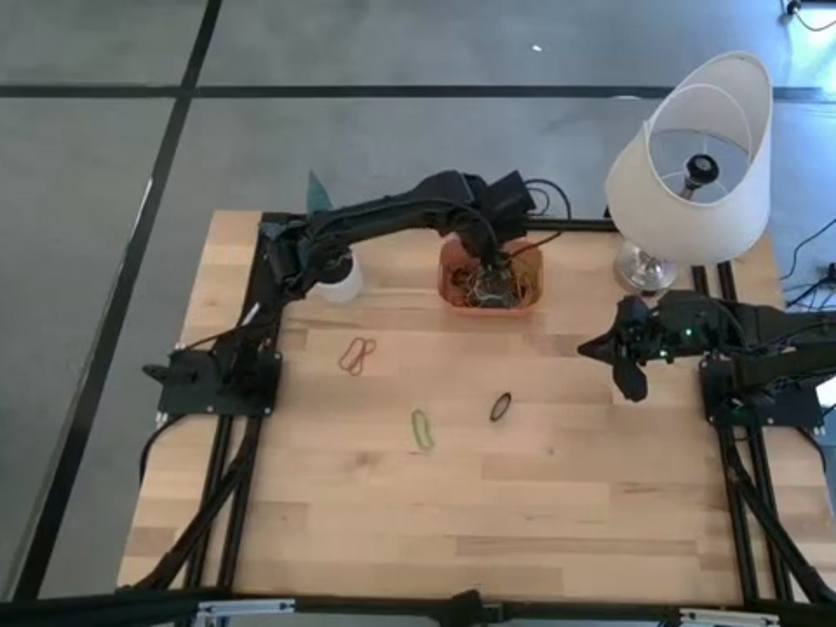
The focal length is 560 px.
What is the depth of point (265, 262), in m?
0.766
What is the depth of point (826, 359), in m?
0.837
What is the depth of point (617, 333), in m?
0.874
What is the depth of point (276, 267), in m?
0.752
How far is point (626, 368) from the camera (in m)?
0.798
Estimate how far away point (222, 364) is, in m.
0.919
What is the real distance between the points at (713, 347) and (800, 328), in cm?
11.3
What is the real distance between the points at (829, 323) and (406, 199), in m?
0.594
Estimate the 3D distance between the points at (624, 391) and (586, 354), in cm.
11.0
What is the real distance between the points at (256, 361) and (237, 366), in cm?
3.1
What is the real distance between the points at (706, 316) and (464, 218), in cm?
35.3
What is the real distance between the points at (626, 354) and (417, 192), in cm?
38.9
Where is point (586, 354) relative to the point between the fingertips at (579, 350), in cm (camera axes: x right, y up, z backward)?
1.0, -0.5, 0.9
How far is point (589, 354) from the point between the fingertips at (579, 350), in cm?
2.1
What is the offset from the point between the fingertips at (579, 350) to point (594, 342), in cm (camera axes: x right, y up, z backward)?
2.2, 1.5, 1.7
